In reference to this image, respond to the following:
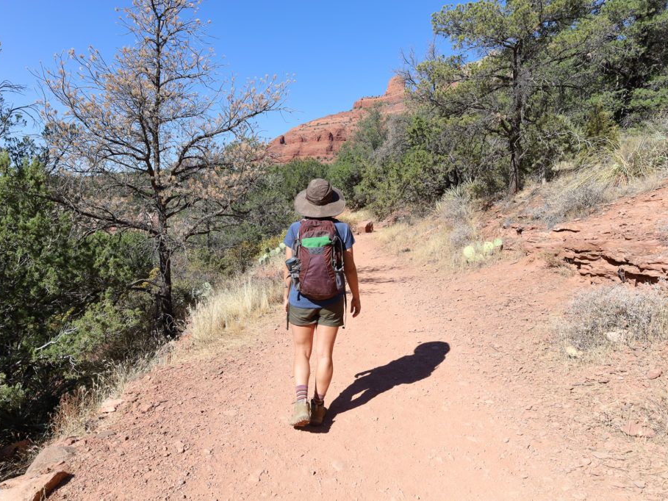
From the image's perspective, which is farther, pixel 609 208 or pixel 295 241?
pixel 609 208

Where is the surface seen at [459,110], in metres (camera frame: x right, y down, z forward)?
(3.31, -3.70, 10.48)

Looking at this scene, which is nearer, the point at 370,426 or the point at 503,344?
the point at 370,426

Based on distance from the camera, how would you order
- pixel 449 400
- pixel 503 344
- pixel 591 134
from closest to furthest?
pixel 449 400 < pixel 503 344 < pixel 591 134

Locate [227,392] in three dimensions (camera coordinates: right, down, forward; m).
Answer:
(-1.06, 1.41, 3.87)

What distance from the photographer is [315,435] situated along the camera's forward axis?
3.07 metres

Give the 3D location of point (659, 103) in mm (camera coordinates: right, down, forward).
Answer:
(10233, -4639, 12696)

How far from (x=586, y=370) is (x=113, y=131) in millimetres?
6835

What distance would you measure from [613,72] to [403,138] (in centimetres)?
796

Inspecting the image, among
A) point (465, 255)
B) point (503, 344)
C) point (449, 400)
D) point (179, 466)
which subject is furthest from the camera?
point (465, 255)

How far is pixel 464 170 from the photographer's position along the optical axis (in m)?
13.9

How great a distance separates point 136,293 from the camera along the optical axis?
808cm

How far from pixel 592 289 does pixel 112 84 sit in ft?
23.8

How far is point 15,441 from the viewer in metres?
4.85

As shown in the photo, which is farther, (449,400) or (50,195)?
(50,195)

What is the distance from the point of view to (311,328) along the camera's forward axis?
122 inches

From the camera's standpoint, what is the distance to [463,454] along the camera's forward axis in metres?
2.78

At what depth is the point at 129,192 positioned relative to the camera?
22.4 ft

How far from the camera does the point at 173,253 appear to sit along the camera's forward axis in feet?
22.1

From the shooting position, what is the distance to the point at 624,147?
8292mm

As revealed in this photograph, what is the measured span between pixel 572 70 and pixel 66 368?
14.9m

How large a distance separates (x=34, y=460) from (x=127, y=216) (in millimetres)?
4519

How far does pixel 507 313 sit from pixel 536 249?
7.04ft
